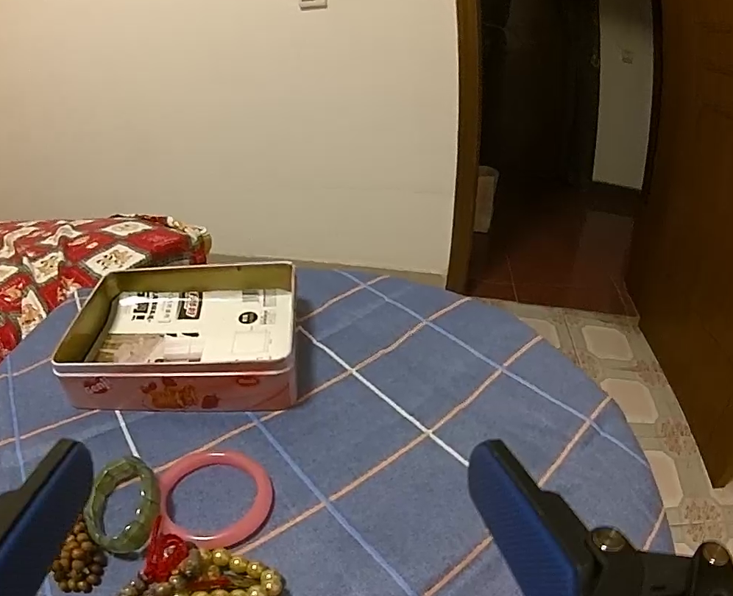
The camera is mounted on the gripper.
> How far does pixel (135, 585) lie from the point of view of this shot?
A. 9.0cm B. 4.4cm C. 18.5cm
C.
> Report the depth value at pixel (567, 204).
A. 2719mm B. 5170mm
A.
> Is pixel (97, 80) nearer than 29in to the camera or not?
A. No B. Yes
A.
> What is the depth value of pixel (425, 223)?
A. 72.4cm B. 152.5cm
B.
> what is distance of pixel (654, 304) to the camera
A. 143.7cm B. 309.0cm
A.
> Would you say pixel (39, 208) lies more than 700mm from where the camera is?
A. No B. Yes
B.
